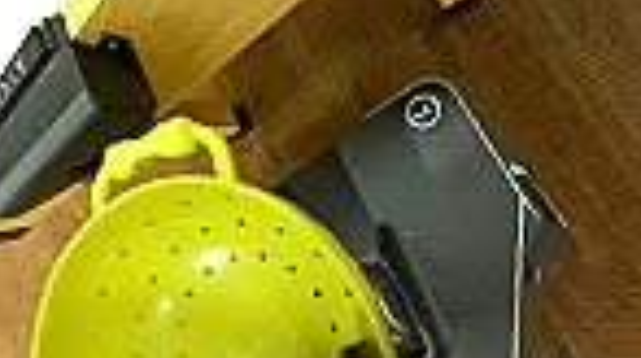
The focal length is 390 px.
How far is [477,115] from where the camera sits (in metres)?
0.66

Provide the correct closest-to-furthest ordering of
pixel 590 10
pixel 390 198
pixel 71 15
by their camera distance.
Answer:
pixel 71 15, pixel 390 198, pixel 590 10

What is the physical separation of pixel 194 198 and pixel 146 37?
202 millimetres

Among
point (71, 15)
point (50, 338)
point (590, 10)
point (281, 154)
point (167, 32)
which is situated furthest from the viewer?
point (281, 154)

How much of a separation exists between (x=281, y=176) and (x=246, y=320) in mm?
1010

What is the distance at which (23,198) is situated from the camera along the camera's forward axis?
0.35 meters

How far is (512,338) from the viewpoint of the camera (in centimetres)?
56.0

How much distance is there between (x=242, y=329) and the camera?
154 mm

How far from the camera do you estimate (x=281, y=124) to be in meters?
1.14

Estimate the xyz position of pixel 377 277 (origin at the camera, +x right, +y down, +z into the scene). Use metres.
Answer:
(0.093, 0.162, 0.649)

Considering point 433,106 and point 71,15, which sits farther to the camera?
point 433,106

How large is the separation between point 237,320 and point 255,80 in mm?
1094

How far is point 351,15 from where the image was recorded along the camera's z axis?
3.290 feet

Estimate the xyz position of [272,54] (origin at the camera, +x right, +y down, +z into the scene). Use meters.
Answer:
(-0.138, -0.357, 1.138)

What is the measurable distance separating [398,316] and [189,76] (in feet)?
1.55

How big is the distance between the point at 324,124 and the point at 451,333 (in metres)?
0.63

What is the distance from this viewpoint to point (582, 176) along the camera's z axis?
786 millimetres

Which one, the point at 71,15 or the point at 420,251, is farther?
the point at 420,251

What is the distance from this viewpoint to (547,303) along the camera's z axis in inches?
32.82

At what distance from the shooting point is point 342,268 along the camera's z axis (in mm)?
136

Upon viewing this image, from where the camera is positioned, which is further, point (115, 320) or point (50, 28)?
point (50, 28)

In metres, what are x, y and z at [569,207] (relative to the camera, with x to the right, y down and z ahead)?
(0.500, 0.058, 0.801)

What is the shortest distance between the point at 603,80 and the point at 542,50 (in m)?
0.12
